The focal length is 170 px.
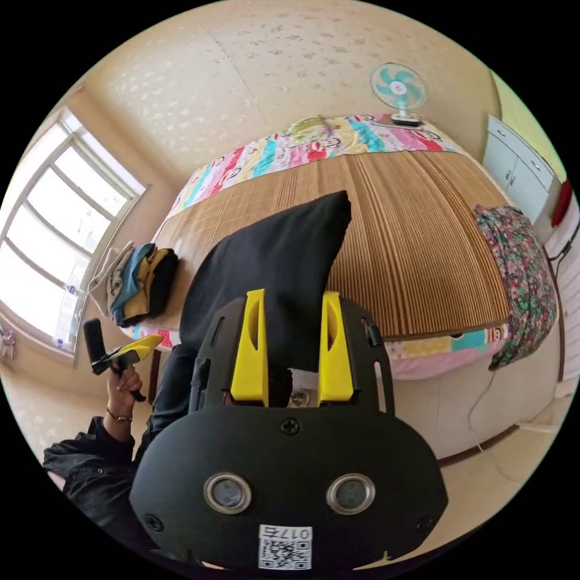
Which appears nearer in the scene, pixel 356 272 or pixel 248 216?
pixel 356 272

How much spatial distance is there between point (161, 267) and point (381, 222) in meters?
0.82

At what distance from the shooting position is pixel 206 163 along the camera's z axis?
4.135 ft

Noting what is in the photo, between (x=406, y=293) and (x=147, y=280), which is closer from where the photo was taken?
(x=406, y=293)

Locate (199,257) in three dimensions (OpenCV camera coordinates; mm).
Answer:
(-384, -166, 650)

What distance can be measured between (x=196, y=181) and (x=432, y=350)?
6.018ft

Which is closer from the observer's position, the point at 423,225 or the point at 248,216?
the point at 423,225

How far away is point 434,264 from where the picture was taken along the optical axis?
1.009 ft

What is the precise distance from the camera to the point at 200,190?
1.02 m

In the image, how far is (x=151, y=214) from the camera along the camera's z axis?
4.235 feet

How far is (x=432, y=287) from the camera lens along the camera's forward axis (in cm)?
29.5

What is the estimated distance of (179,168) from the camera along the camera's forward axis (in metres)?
1.27

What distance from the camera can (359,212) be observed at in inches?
17.15

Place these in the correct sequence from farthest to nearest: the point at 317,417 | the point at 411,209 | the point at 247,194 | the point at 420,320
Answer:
the point at 247,194 → the point at 411,209 → the point at 420,320 → the point at 317,417

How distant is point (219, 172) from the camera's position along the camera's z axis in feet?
3.37

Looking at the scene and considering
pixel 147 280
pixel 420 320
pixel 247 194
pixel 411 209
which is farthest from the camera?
pixel 247 194

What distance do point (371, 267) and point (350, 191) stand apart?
30.6 cm

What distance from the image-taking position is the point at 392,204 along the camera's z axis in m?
0.41

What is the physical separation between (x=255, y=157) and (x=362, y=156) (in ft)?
2.37

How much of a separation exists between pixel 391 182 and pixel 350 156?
28.0 cm

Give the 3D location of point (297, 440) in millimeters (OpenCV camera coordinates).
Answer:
(3, 44, 40)

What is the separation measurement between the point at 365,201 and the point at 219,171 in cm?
118.7

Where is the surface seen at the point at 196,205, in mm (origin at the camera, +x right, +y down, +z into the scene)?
(-606, -587, 912)
